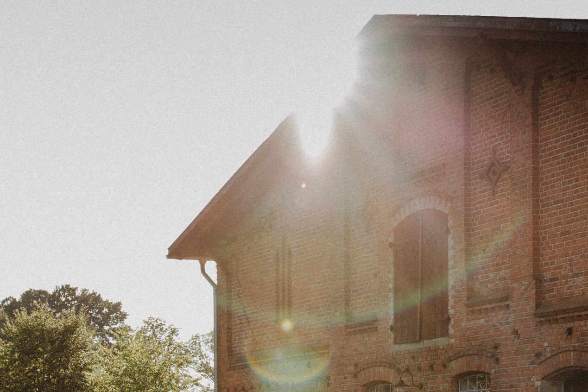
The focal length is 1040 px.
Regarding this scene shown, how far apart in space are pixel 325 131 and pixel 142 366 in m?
16.7

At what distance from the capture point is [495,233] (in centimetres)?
1639

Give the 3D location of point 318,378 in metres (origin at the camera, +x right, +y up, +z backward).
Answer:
(0.49, -3.66, -20.69)

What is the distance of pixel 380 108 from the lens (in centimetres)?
1956

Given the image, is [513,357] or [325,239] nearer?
[513,357]

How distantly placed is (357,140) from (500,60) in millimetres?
4760

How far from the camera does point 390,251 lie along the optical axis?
61.9ft

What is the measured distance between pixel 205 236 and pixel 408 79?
821cm

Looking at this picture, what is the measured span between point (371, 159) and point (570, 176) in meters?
5.41

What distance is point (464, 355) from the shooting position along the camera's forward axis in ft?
54.5

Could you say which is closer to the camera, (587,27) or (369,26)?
(587,27)

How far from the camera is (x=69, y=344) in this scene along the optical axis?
39114 mm

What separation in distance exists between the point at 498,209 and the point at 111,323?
217ft

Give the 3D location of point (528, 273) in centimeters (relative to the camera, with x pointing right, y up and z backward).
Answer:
(353, -116, -1549)

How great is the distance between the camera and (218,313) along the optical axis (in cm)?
2544

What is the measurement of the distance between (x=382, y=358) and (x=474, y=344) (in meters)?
2.70

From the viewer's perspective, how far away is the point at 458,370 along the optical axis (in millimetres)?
16705

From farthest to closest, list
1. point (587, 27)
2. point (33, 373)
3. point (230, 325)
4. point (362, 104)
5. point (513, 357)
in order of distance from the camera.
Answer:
point (33, 373), point (230, 325), point (362, 104), point (513, 357), point (587, 27)

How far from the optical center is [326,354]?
67.4 feet

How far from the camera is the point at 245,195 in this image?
78.4 ft

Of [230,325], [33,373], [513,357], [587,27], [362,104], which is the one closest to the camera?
[587,27]

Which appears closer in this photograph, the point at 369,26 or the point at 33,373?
the point at 369,26

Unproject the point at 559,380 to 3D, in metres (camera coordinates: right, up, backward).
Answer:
(3.86, -2.69, -14.96)
